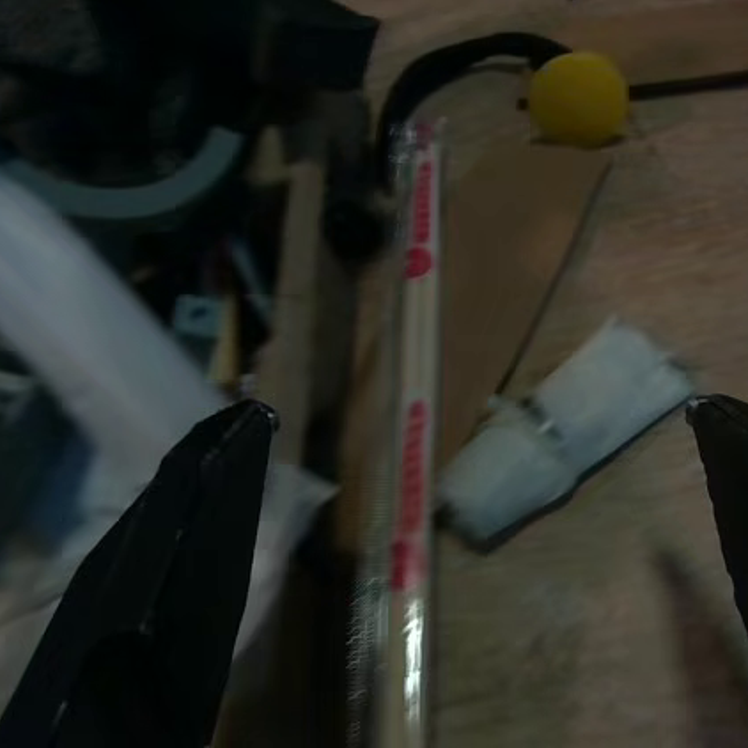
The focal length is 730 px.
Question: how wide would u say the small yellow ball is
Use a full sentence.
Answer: The true width of the small yellow ball is 3.3 cm.

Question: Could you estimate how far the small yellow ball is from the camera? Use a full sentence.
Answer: The small yellow ball sits 23.9 cm from the camera.

